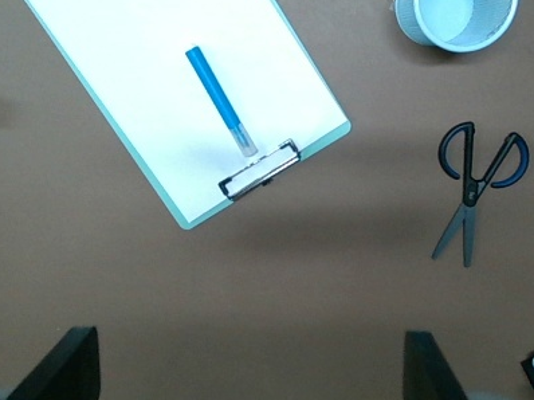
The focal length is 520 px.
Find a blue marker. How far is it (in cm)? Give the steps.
Position in the image: (199, 62)
Edge pixels: (191, 48), (251, 155)
Size in the image = √((251 − 191)² + (155 − 48)²) = 123 px
Actual size ≈ 12.8 cm
Distance = focal length × actual size ÷ size in the image = 520 × 12.8 ÷ 123 = 54.1 cm
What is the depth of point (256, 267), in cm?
59.5
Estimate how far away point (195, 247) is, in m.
0.592
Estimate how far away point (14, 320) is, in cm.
61.2
